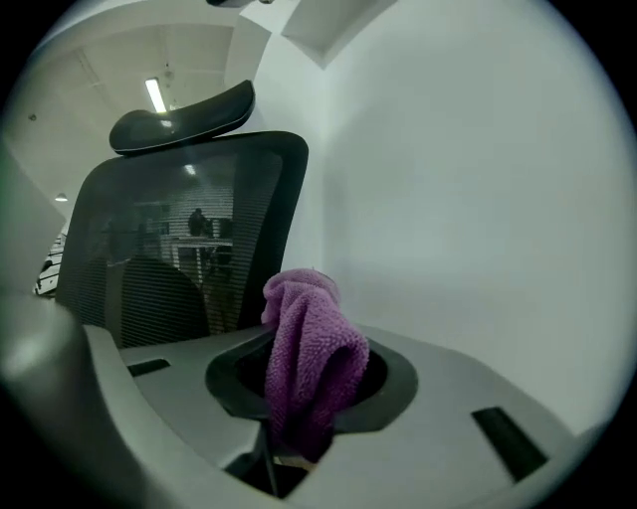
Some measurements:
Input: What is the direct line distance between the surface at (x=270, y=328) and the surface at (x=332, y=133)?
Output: ~40.0 cm
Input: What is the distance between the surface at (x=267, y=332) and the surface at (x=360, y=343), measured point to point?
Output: ~5.1 cm
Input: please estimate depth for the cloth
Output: ~6.0 cm
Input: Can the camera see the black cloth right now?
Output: No
